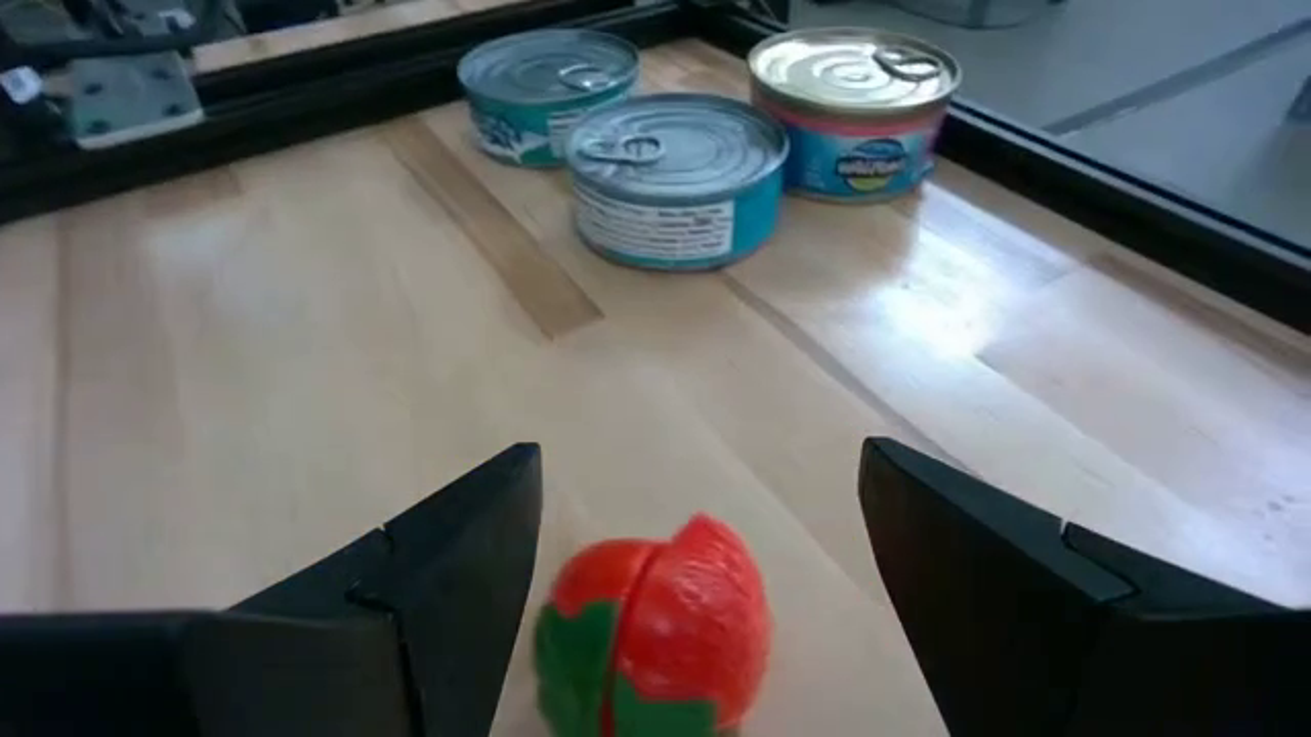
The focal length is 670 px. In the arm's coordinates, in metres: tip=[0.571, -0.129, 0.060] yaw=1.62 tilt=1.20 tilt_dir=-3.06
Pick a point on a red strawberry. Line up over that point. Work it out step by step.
Red strawberry: pixel (656, 627)
Going straight down, the gripper lands at: (719, 564)
Error right in the image ≈ -0.012 m
Error up in the image ≈ -0.013 m
Image right, in the arm's axes = (cos(yaw), sin(yaw)) = (cos(1.62), sin(1.62)) = (-0.049, 0.999)
Image up, in the arm's axes = (-sin(yaw), cos(yaw)) = (-0.999, -0.049)
Move = error right × image right + error up × image up = -0.012 × (-0.049, 0.999) + (-0.013) × (-0.999, -0.049) = (0.014, -0.011) m
Goal = tip + move = (0.571, -0.129) + (0.014, -0.011) = (0.585, -0.140) m
Length of the move = √(0.014² + (-0.011)²) = 0.018 m
Lined up before the move (within 0.02 m)? 0.018 < 0.02, so yes
